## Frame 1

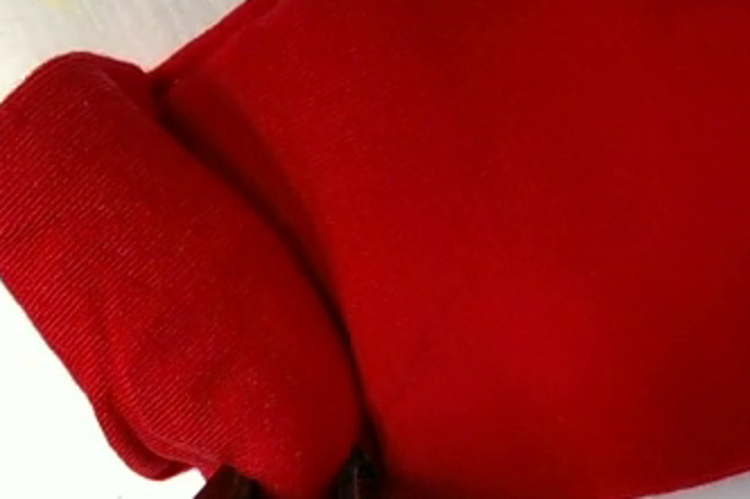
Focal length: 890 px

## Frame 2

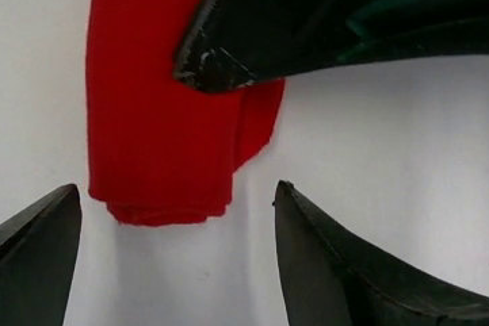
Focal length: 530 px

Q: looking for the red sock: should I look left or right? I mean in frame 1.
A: right
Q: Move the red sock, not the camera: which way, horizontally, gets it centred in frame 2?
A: right
